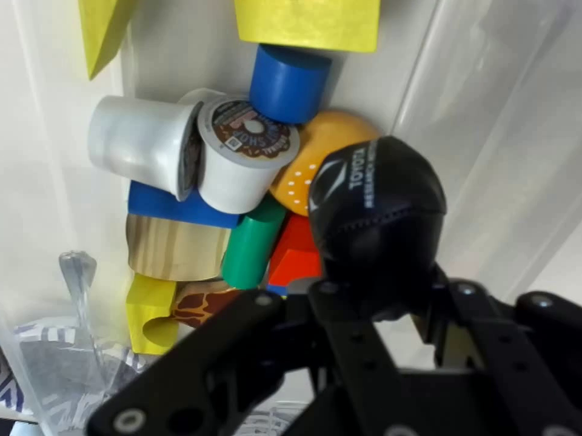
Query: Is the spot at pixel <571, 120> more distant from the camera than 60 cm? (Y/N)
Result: N
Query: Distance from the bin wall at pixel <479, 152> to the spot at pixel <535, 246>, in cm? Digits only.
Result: 10.8
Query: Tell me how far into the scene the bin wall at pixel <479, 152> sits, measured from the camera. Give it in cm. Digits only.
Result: 27.1
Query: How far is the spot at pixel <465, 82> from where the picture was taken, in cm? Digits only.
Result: 23.9
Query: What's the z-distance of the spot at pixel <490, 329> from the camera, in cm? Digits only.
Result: 10.1
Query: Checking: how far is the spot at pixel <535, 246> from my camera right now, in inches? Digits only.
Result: 13.0
